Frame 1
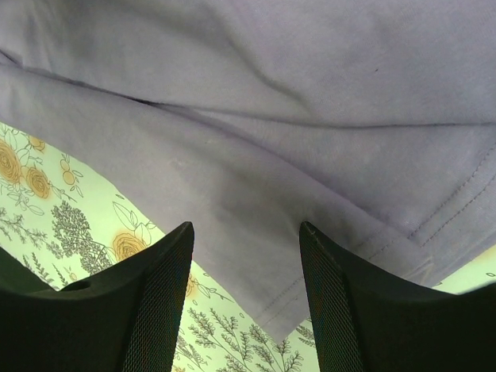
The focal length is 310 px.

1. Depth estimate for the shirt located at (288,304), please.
18.3 cm
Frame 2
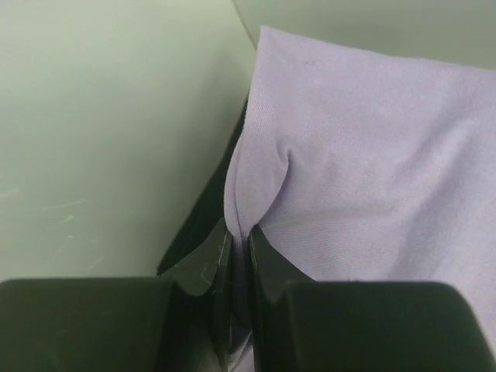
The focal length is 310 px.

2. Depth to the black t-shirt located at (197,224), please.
24.0 cm
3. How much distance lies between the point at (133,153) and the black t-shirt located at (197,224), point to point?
9.1 cm
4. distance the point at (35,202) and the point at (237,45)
17.4 cm
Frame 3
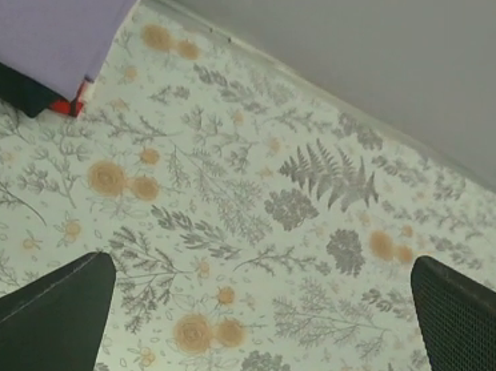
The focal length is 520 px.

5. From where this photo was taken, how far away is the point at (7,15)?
48.8 cm
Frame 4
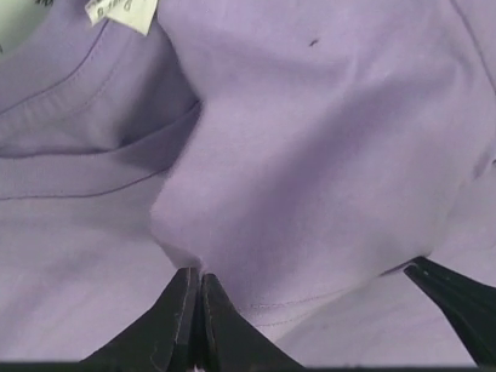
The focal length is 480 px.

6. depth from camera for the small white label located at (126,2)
13.8 cm
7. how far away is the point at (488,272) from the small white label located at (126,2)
35.6 cm
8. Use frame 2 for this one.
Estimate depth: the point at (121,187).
16.8 cm
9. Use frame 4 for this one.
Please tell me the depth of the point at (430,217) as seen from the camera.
24.9 cm
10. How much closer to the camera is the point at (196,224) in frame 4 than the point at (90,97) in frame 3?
38.4 cm
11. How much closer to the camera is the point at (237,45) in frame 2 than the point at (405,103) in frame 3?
52.3 cm
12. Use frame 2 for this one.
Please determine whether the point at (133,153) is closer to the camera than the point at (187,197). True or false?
true
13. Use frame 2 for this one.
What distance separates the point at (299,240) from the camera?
15.9 cm
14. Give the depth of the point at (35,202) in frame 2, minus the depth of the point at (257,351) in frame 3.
-41.8 cm
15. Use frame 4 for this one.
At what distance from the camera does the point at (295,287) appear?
19.3 cm
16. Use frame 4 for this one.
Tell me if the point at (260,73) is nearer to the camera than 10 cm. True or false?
false
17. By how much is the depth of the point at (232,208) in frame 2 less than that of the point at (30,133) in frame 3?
39.9 cm
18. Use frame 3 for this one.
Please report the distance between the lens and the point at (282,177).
64.9 cm
